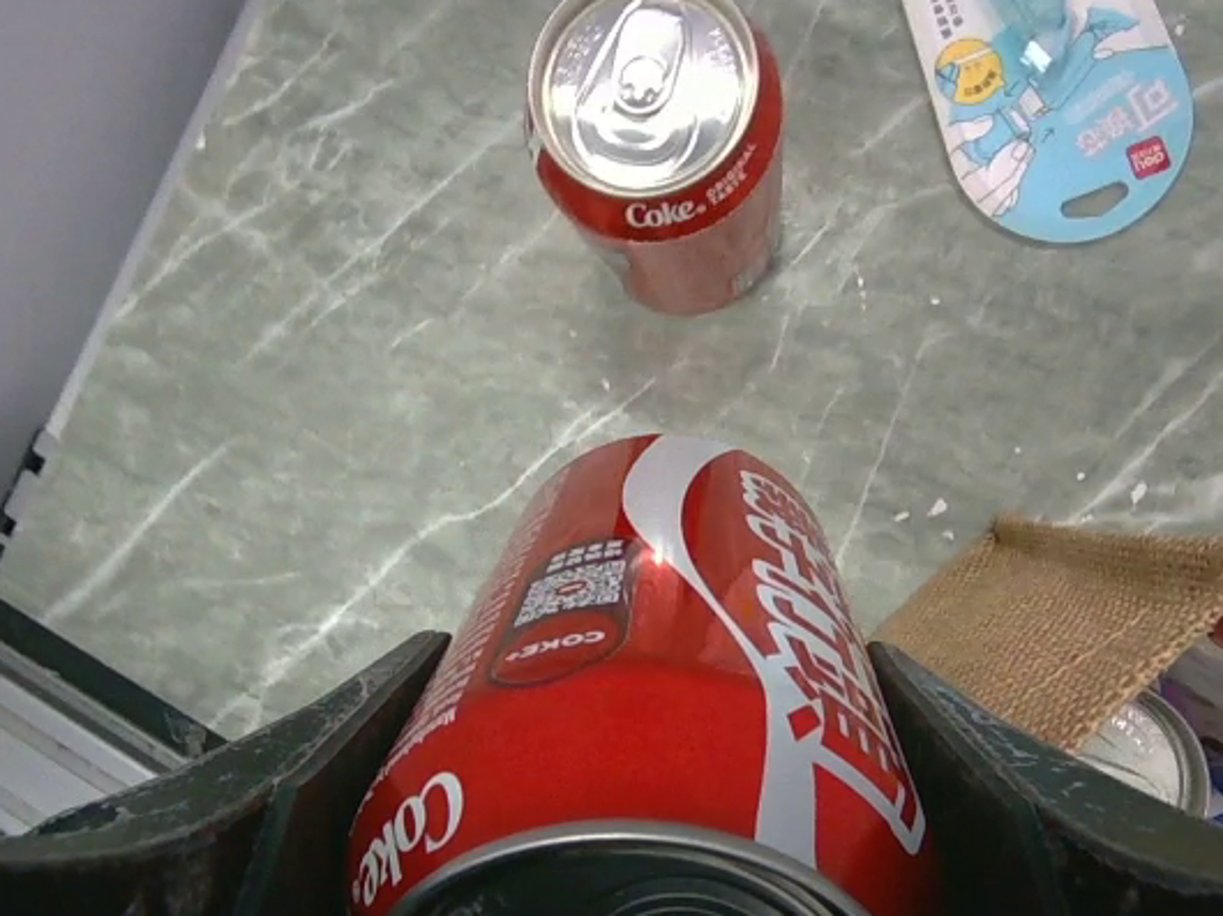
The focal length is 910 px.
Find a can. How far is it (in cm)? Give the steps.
Location: (656, 84)
Edge pixels: (529, 151), (781, 151)
Size in the image = 781 - 529 = 252 px
Physical size ≈ 6.2 cm
Depth = focal length × physical size / size in the image = 910 × 6.2 / 252 = 22.4 cm
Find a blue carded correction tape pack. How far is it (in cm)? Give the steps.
Location: (1062, 95)
Edge pixels: (938, 114), (1191, 114)
Size in the image = 1191 - 938 = 253 px
Physical size ≈ 8.3 cm
Depth = focal length × physical size / size in the image = 910 × 8.3 / 253 = 29.9 cm
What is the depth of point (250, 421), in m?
0.345
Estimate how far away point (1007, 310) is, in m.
0.311
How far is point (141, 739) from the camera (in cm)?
36.2
